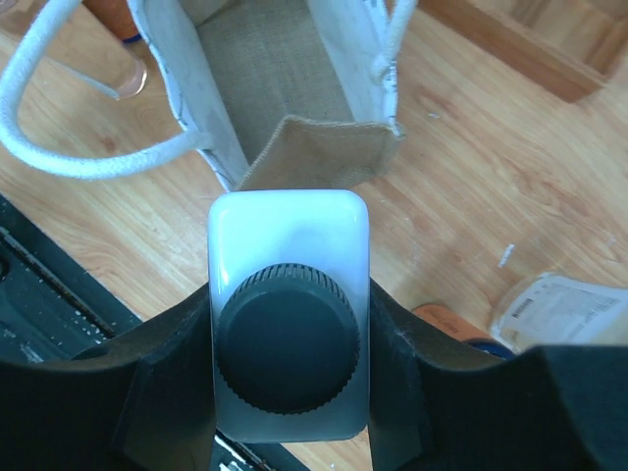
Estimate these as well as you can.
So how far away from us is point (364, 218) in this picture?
Estimated at 0.11 meters.

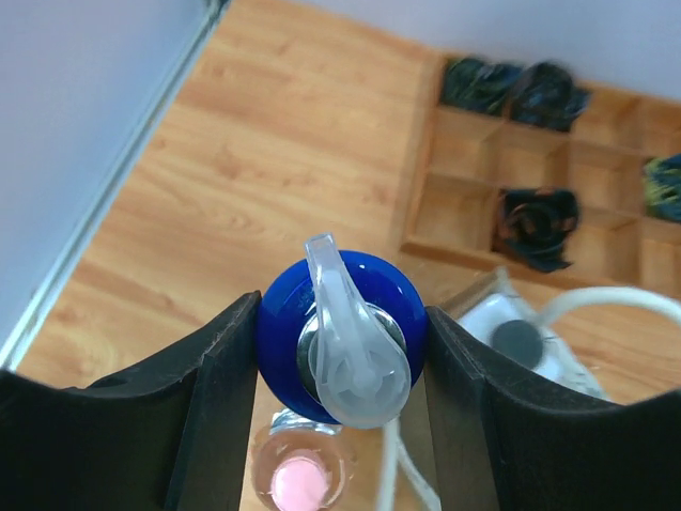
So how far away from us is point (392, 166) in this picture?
Estimated at 0.52 meters.

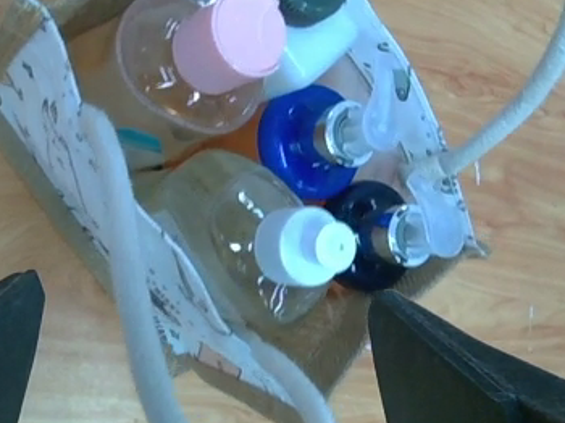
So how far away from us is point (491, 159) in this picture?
Estimated at 0.57 meters.

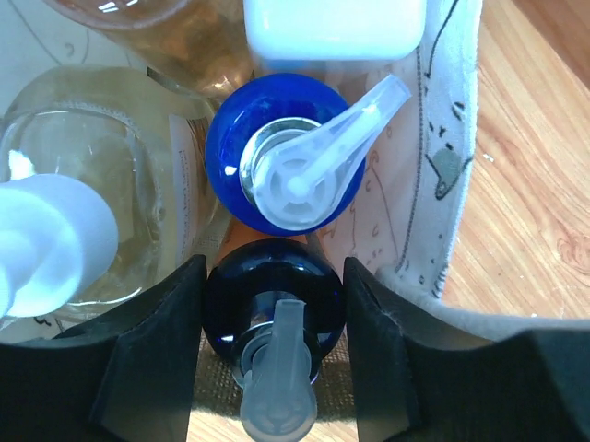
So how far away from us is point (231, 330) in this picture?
Estimated at 0.12 meters.

